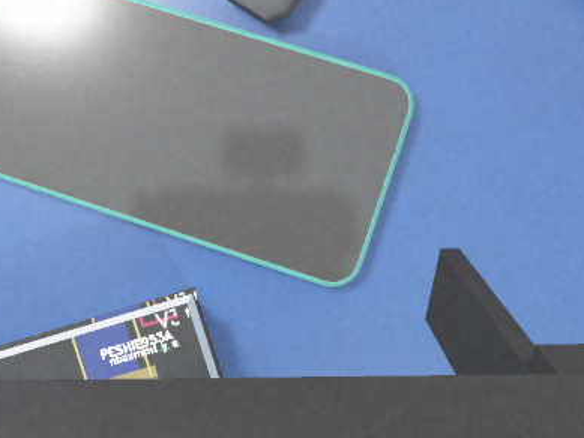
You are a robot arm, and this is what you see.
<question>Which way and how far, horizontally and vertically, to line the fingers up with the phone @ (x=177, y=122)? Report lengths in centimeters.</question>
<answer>0.6 left, 0.1 up</answer>
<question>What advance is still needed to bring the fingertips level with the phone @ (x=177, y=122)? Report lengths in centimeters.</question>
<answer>9.2</answer>
